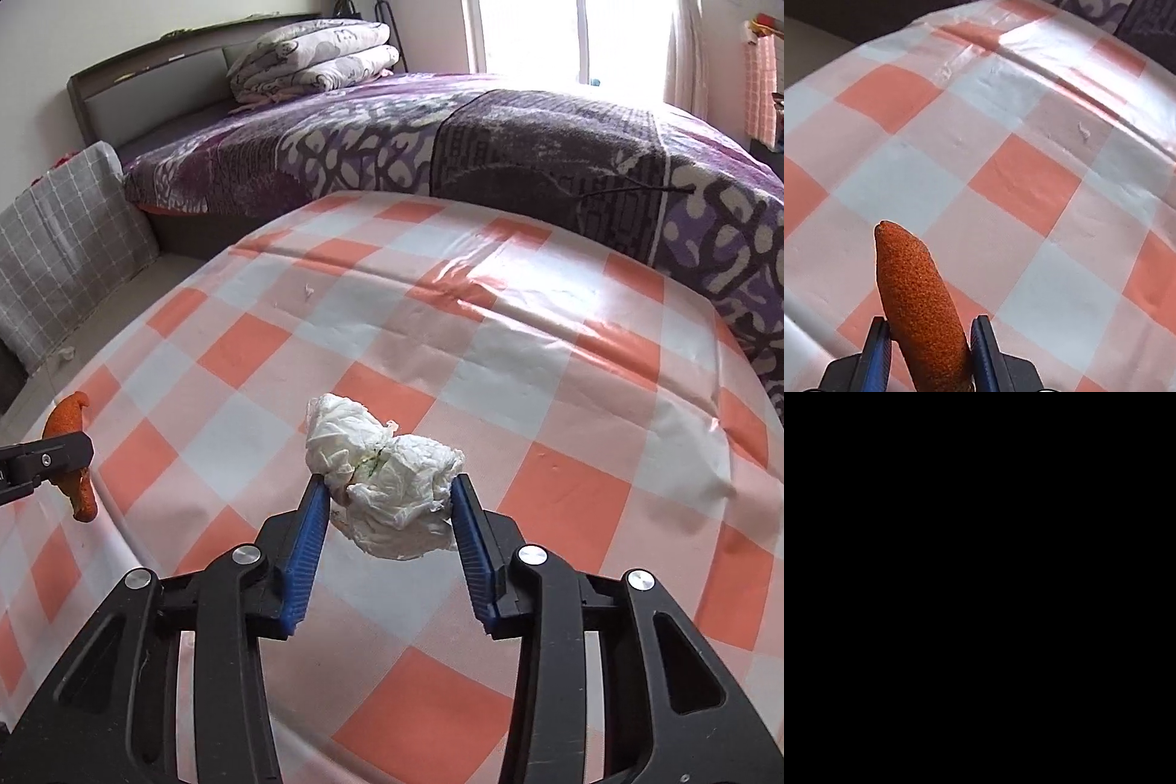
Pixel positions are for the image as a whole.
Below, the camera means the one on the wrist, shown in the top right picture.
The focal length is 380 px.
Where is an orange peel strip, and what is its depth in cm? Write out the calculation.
Pixel: (917, 303)
Endpoints: (896, 341), (960, 319)
Span in the image = sqrt((960 - 896)^2 + (341 - 319)^2) = 68 px
Physical span ≈ 2.0 cm
Depth = focal length * physical span / span in the image = 380 * 2.0 / 68 = 11.2 cm
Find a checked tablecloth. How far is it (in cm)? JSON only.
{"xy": [1062, 211], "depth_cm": 21.8}
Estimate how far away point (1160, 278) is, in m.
0.205
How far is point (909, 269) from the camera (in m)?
0.113
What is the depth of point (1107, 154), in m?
0.240
